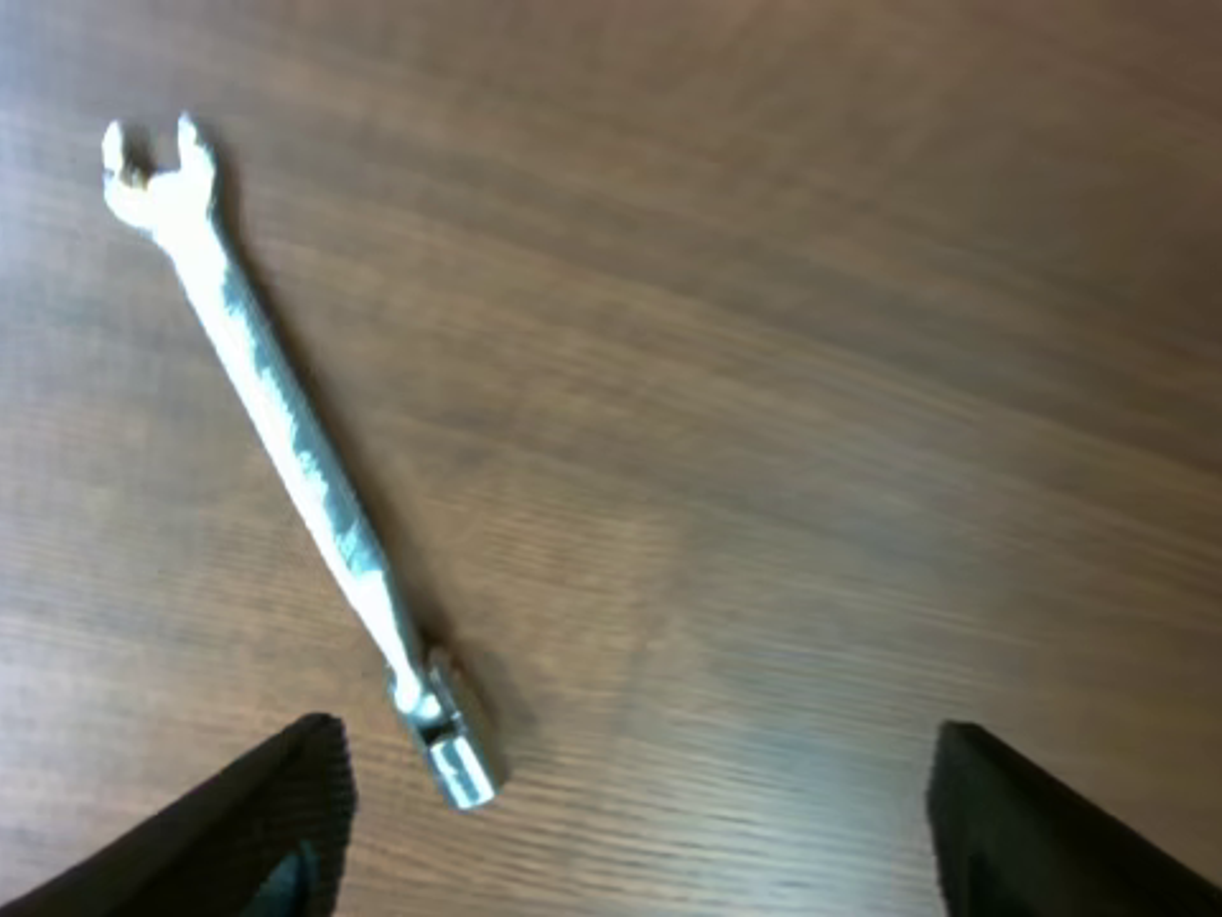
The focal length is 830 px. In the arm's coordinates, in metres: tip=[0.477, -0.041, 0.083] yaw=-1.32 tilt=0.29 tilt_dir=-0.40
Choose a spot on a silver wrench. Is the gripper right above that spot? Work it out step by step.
Silver wrench: at (164, 202)
Where the gripper would land: (567, 530)
Offset right in the picture ≈ -0.077 m
Offset up in the picture ≈ 0.068 m
Picture right, in the arm's axes = (cos(yaw), sin(yaw)) = (cos(-1.32), sin(-1.32)) = (0.248, -0.969)
Picture up, in the arm's axes = (-sin(yaw), cos(yaw)) = (0.969, 0.248)
Move = offset right × picture right + offset up × picture up = -0.077 × (0.248, -0.969) + 0.068 × (0.969, 0.248) = (0.047, 0.091) m
New position = tip + move = (0.477, -0.041) + (0.047, 0.091) = (0.524, 0.050) m
Distance to move = √(0.047² + 0.091²) = 0.102 m
Lined up (within 0.02 m)? 0.102 ≥ 0.02, so no
